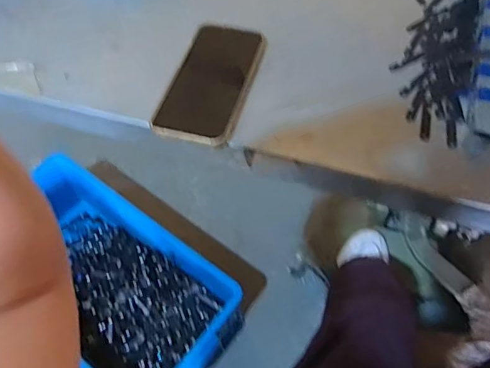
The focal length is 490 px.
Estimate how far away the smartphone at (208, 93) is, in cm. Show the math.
Edge pixels: (233, 27), (187, 140)
Real size across the line of sight: about 11.8 cm
Apparent size = sqrt((233 - 187)^2 + (140 - 27)^2) = 122 px
Distance = focal length * real size / apparent size = 490 * 11.8 / 122 = 47.4 cm
